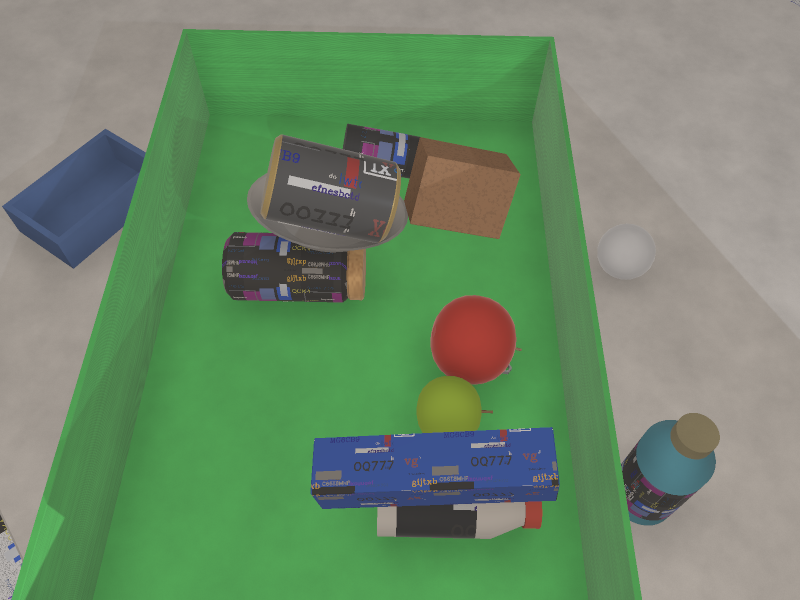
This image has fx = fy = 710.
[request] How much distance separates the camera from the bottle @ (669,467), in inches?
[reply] 20.2 in
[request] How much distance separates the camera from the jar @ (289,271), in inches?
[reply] 26.0 in
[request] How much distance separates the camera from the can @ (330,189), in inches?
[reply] 23.1 in
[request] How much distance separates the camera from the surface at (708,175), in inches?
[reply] 32.1 in
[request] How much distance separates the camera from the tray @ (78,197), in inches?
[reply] 30.9 in
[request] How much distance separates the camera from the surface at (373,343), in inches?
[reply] 27.0 in
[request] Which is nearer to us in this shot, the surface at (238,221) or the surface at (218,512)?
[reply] the surface at (218,512)
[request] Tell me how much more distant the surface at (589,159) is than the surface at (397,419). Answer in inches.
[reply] 7.3 in
